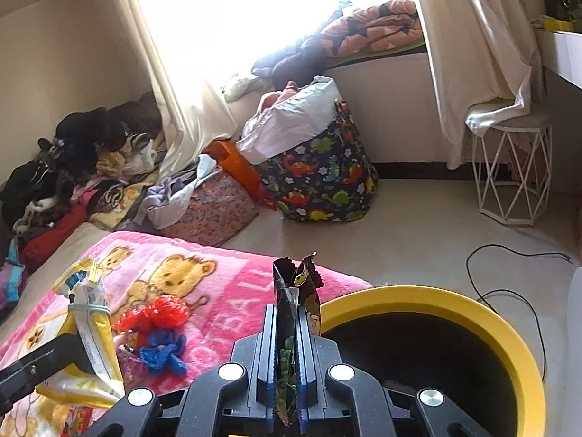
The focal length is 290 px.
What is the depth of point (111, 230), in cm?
151.6
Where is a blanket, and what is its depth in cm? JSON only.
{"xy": [388, 26], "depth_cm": 94.8}
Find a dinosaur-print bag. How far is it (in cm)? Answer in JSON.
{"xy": [325, 178], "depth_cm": 117.3}
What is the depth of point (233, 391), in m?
0.07
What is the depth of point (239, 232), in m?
1.61
